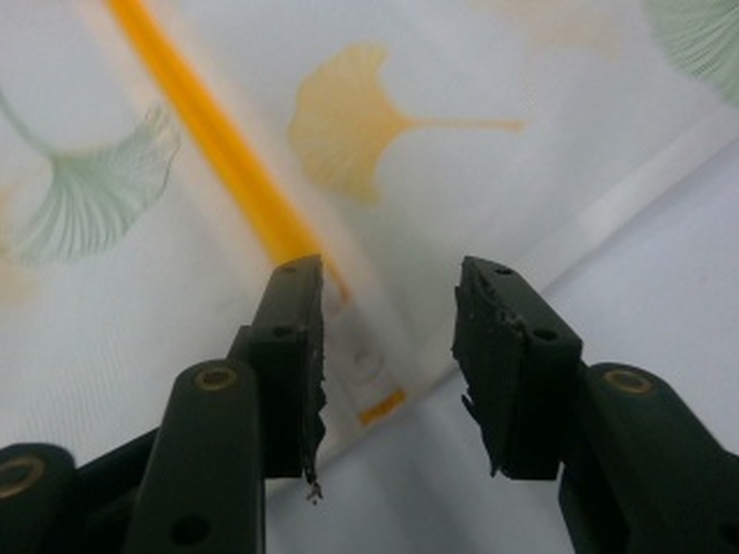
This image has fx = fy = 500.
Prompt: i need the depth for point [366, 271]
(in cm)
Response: That's 14.5 cm.

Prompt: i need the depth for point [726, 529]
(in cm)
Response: That's 5.1 cm.

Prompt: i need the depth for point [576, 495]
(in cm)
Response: That's 7.2 cm.

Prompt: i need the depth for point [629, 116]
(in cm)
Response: That's 17.3 cm.

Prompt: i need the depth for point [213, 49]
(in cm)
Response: That's 15.9 cm.

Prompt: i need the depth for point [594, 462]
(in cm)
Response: That's 6.8 cm.

